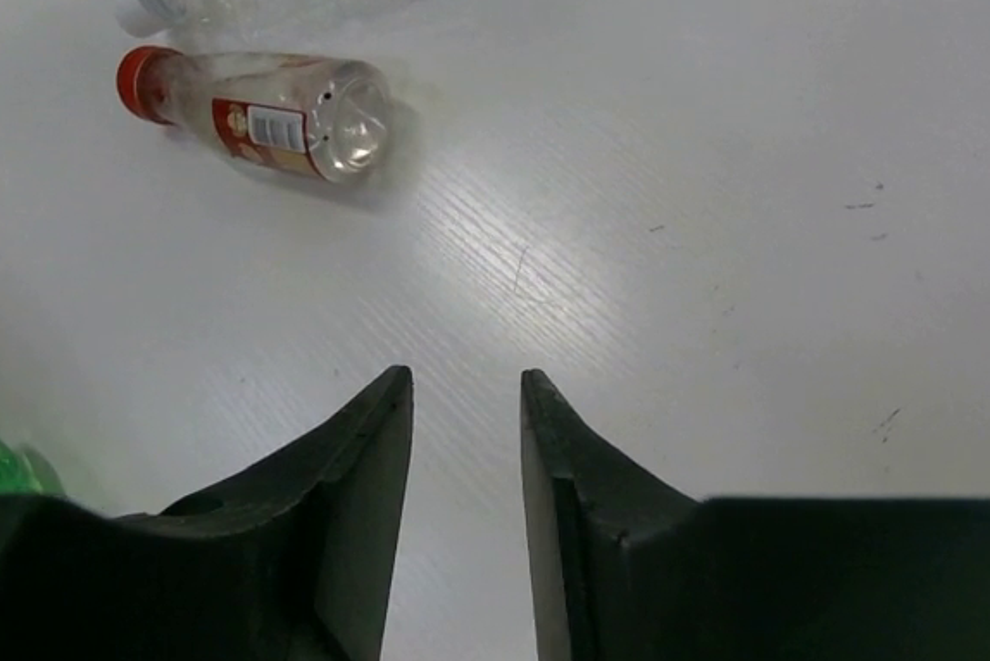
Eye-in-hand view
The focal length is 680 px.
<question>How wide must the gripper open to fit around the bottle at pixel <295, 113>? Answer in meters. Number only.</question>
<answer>0.054</answer>
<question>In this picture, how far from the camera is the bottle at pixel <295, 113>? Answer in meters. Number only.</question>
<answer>0.296</answer>
